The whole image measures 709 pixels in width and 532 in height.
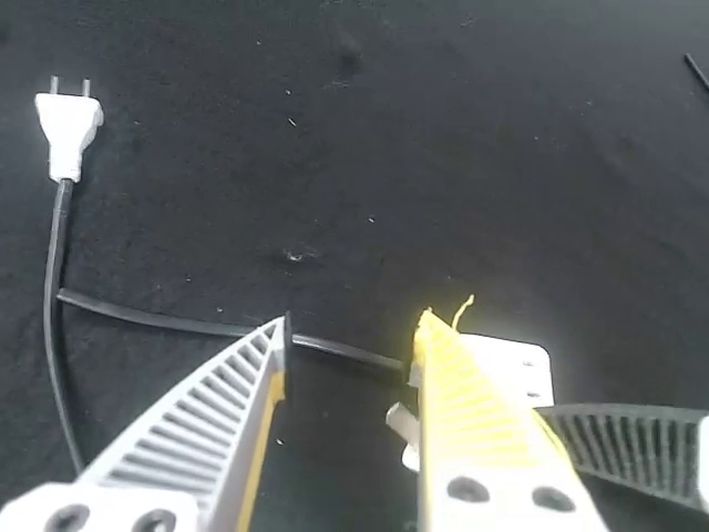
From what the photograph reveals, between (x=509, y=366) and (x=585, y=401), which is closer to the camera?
(x=509, y=366)

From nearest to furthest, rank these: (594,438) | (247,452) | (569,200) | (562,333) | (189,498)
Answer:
(189,498) < (247,452) < (594,438) < (562,333) < (569,200)

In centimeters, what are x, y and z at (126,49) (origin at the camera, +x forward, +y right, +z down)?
(26.1, -11.1, -10.9)

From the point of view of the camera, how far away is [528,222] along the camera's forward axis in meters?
0.264

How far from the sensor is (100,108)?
22.8cm

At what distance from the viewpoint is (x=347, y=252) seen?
228mm

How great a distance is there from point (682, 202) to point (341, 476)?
262mm

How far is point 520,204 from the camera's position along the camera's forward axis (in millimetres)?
269

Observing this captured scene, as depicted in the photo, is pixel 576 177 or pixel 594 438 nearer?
pixel 594 438

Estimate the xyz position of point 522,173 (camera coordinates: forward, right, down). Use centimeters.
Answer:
(28.2, 10.1, -4.9)

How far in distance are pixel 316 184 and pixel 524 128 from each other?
0.142 m

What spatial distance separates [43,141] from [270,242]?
0.351 feet

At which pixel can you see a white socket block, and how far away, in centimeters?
(504, 360), 19.5 centimeters

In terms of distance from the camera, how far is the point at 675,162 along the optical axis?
32.0cm

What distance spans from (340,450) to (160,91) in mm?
190

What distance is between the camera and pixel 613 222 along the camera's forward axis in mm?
279

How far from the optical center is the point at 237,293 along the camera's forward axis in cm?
20.5

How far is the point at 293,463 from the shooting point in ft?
0.580

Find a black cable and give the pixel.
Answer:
(166, 320)
